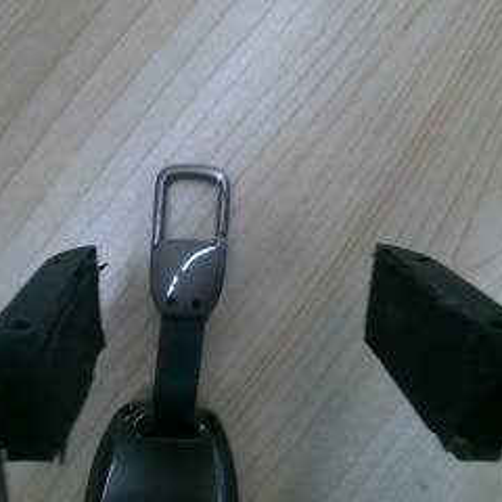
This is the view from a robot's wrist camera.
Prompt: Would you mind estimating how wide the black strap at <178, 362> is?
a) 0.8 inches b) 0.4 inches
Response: b

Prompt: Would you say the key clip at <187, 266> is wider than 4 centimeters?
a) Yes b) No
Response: b

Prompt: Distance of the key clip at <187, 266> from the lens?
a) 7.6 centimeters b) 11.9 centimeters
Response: b

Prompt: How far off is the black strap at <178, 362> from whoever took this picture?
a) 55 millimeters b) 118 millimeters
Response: b

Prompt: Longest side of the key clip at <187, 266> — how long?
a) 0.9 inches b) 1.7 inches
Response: b

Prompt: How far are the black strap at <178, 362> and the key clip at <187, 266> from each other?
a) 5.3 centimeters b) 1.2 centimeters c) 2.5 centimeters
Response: c

